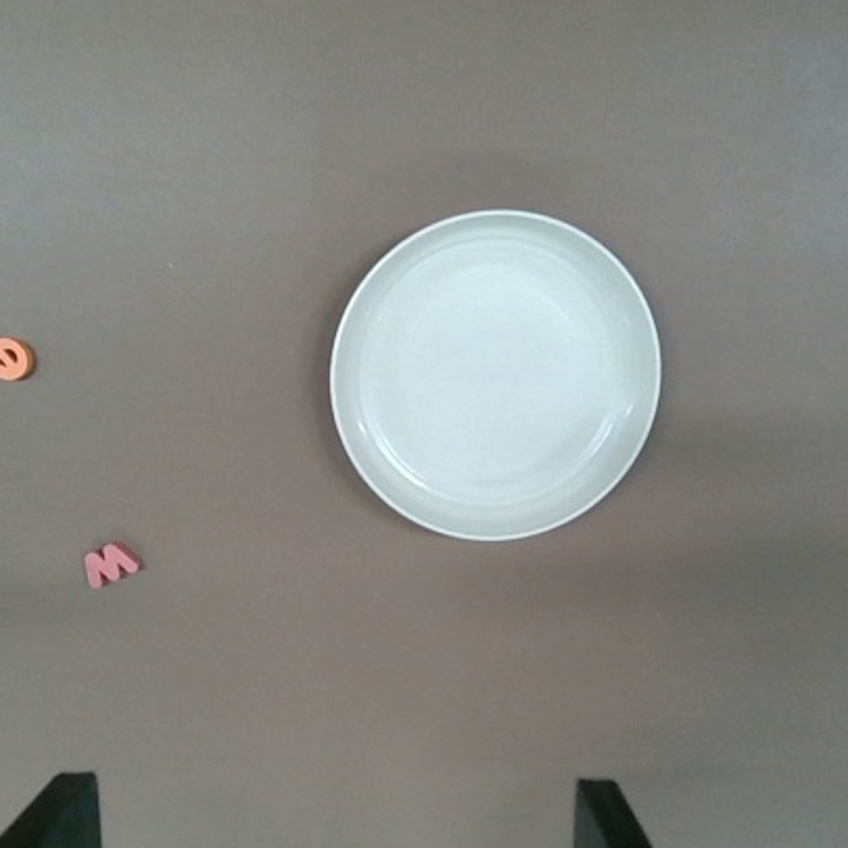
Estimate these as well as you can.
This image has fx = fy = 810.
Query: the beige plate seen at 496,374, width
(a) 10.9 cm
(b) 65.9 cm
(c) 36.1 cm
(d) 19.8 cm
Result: d
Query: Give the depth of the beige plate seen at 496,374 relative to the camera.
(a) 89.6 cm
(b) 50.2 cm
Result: b
